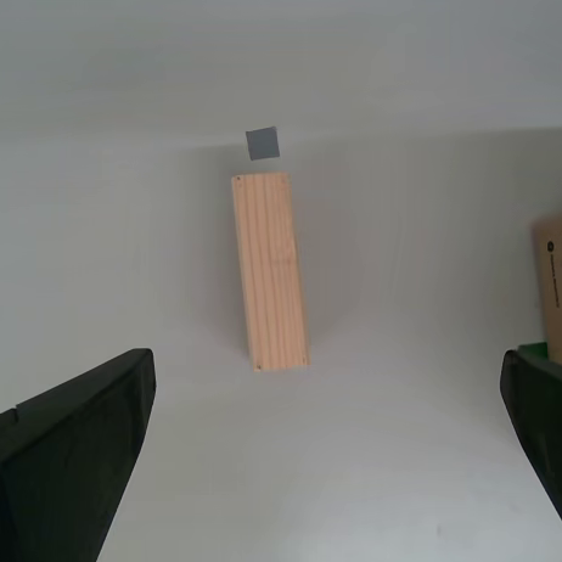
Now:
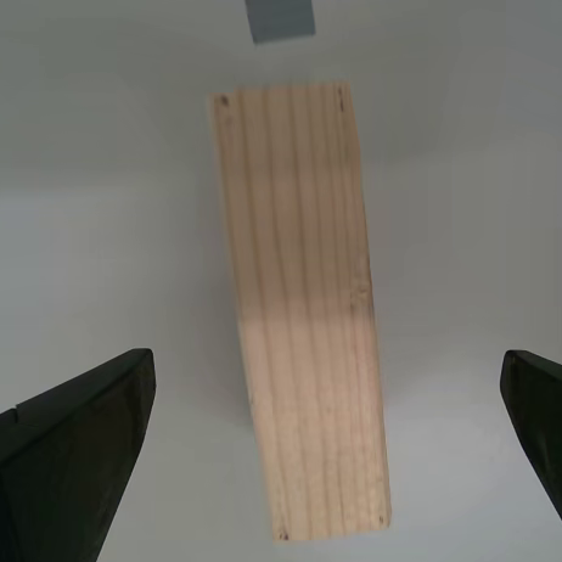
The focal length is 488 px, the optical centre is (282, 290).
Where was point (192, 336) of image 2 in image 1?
[215, 298]
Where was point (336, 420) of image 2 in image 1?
[281, 308]
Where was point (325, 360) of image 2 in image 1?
[277, 281]
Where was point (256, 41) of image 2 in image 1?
[251, 159]
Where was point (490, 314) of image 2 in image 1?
[369, 290]
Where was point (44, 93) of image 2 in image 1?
[152, 179]
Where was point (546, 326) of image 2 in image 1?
[398, 297]
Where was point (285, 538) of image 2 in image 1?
[258, 367]
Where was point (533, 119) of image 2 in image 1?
[382, 196]
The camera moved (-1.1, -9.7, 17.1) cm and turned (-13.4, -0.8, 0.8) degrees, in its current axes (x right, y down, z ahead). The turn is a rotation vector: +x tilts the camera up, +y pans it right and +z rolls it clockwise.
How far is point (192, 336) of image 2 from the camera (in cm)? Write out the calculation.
In image 1: (215, 298)
Lens distortion: small
With the camera's turn undone = (215, 298) rotated by (13.4, 0.8, -0.8) degrees = (220, 183)
Disparity in y = 183 - 336 = -153 px
Pixels from centre = 183 - 290 = -107 px
Depth = (focal length · move down - pixels from centre · move ahead) / disparity = (488 · (-9.7) - (-107) · 17.1) / (-153) = (-4733.6 - (-1829.7)) / (-153) = -2903.9 / (-153) = 19.0 cm
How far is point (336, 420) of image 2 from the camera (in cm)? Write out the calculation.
In image 1: (281, 308)
Lens distortion: small
With the camera's turn undone = (281, 308) rotated by (13.4, 0.8, -0.8) degrees = (287, 193)
Disparity in y = 193 - 420 = -227 px
Pixels from centre = 193 - 290 = -97 px
Depth = (focal length · move down - pixels from centre · move ahead) / disparity = (488 · (-9.7) - (-97) · 17.1) / (-227) = (-4733.6 - (-1658.7)) / (-227) = -3074.9 / (-227) = 13.5 cm
